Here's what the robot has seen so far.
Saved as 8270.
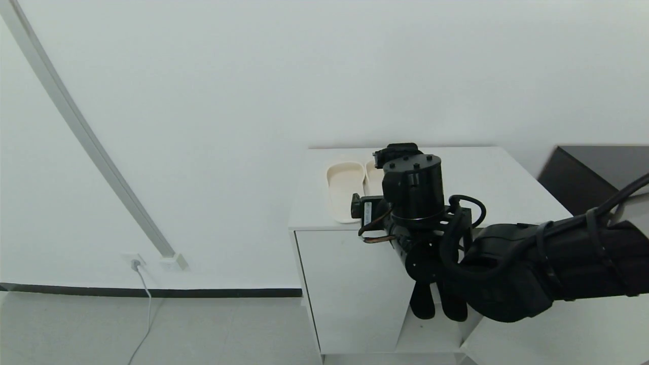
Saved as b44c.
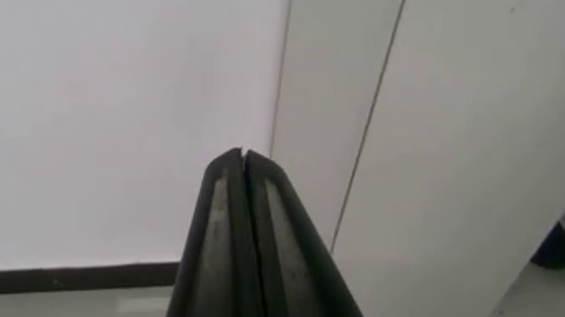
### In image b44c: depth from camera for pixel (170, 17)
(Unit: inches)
Its depth is about 24.9 in.

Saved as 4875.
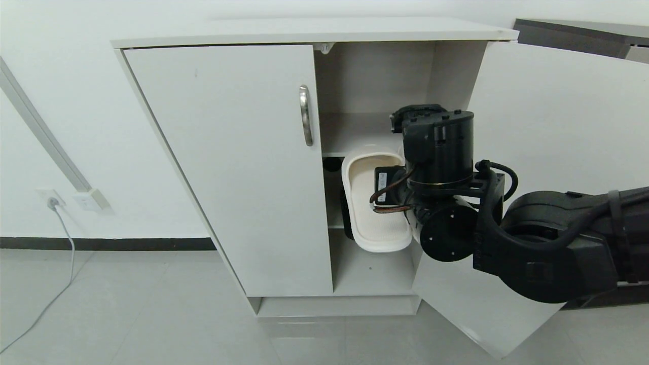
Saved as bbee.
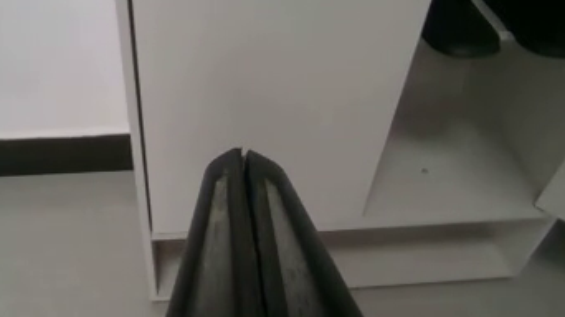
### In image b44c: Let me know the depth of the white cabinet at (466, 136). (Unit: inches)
18.4 in, roughly.

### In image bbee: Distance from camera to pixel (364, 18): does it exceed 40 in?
no

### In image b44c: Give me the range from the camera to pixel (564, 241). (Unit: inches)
Close to 28.4 in.

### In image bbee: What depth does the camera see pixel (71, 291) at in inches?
Close to 25.4 in.

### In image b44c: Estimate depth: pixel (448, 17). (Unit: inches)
It's about 15.0 in away.

